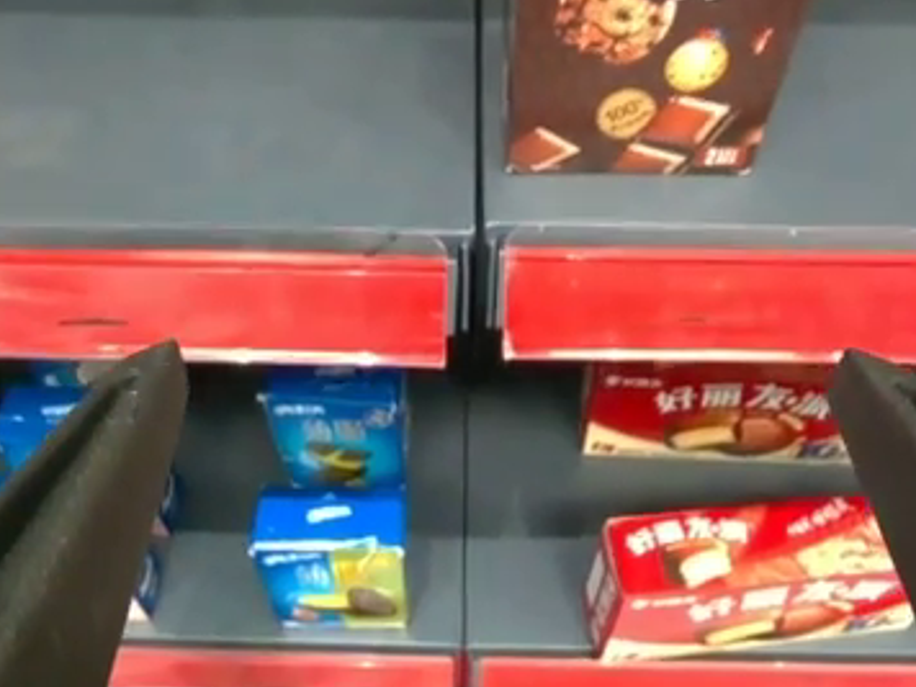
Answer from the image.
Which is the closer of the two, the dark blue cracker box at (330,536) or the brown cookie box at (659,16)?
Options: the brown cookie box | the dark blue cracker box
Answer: the brown cookie box
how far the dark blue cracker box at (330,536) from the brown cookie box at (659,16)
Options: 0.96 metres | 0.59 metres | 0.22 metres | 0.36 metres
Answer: 0.36 metres
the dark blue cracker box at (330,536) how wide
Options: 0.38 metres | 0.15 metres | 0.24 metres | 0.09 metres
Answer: 0.09 metres
